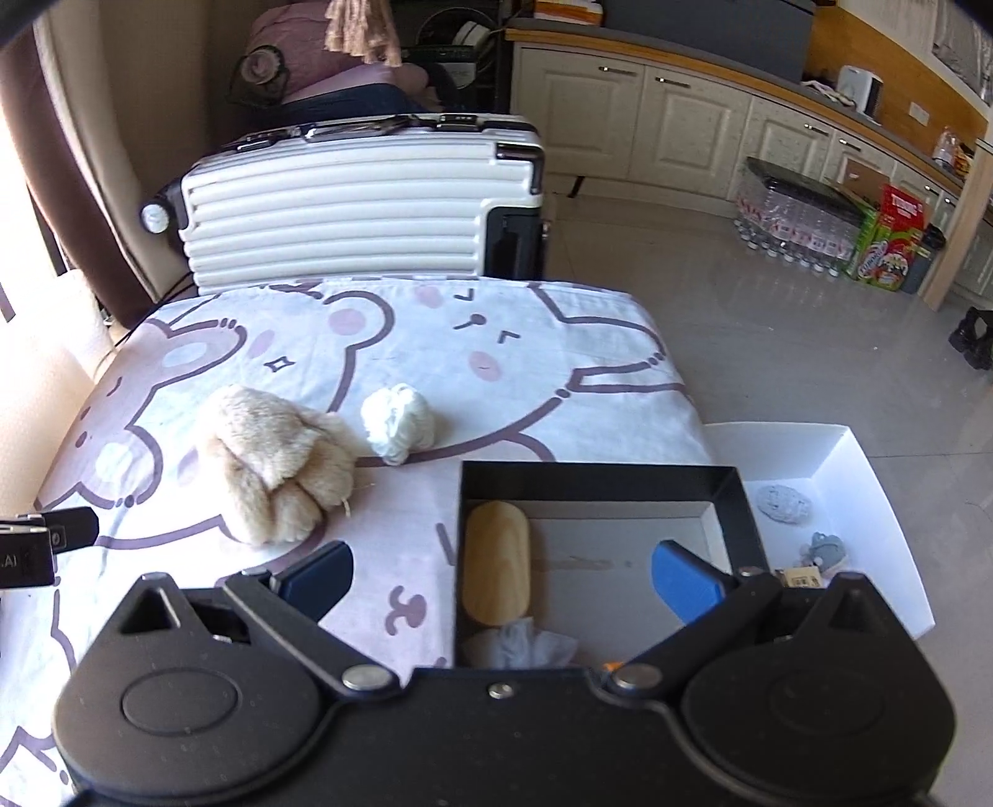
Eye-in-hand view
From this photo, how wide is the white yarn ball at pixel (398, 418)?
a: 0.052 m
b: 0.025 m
a
